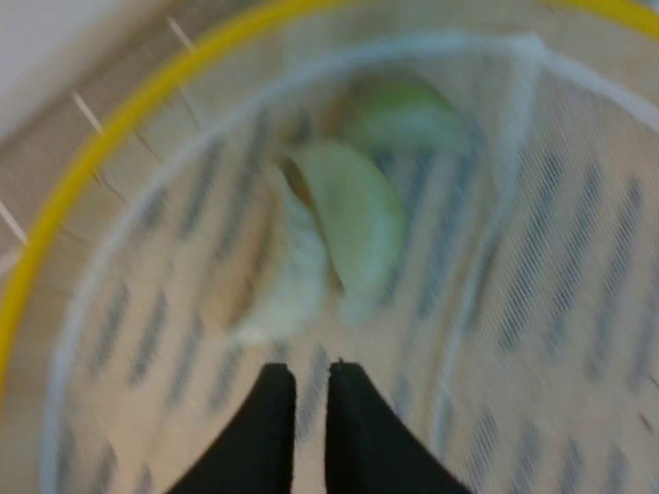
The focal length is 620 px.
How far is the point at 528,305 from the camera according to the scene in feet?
0.636

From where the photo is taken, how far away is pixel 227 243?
8.07 inches

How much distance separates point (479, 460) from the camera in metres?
0.186

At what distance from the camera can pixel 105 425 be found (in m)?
0.191

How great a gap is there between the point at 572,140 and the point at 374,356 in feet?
0.300

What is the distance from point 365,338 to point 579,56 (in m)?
0.107

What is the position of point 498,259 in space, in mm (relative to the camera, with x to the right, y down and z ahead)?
(52, 4, 195)

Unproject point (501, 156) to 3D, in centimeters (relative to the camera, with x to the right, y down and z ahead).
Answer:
(5.4, -2.8, 19.9)

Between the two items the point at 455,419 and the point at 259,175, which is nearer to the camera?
the point at 455,419

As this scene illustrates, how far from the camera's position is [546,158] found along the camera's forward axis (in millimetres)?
199

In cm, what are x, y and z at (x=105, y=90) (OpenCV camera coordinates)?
(-8.4, -5.9, 23.1)

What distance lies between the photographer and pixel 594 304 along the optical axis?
19.5cm

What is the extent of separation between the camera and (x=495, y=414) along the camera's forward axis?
18.9cm

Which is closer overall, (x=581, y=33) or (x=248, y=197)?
(x=581, y=33)

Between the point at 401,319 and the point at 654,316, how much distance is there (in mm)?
77

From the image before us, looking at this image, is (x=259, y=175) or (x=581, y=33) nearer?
(x=581, y=33)

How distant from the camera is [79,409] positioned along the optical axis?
191 millimetres

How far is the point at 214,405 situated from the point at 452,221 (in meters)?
0.095

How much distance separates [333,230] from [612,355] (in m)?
0.093

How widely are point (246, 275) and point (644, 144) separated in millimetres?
132

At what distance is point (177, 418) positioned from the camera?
192 millimetres
